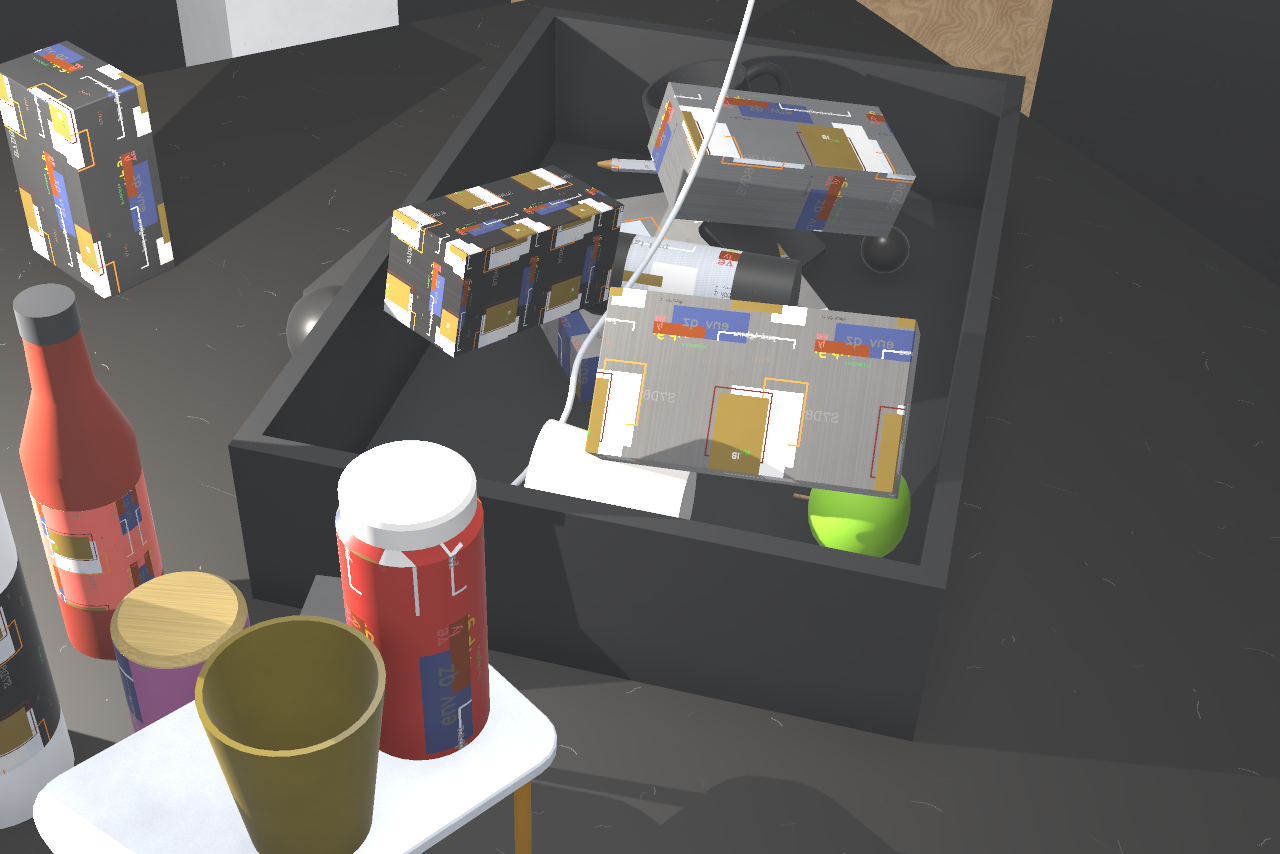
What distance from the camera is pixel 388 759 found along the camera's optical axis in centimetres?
76.3

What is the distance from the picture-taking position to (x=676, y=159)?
3.839 ft

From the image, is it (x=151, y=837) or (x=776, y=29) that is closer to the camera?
(x=151, y=837)

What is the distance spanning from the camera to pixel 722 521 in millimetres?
1048

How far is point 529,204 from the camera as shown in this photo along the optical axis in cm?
103.9

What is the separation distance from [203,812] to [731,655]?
1.005 feet

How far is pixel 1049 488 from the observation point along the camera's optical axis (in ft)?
3.572

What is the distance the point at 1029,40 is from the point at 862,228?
3.920 ft

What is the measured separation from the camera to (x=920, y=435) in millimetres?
1123

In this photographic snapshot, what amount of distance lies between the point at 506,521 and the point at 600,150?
60.1cm

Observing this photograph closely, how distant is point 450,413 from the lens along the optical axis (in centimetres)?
112.4

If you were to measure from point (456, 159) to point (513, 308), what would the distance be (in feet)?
0.615

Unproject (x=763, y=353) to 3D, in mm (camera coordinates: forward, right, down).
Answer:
(924, 70, -42)

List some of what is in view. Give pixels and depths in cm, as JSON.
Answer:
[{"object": "ball", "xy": [885, 251], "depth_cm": 125.4}, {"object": "box", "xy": [86, 167], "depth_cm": 115.3}]

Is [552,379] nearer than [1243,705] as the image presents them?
No

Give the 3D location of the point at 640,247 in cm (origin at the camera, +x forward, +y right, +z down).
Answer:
(111.5, 0.0, -12.3)

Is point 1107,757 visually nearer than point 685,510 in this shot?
Yes

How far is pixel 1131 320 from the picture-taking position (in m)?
1.246
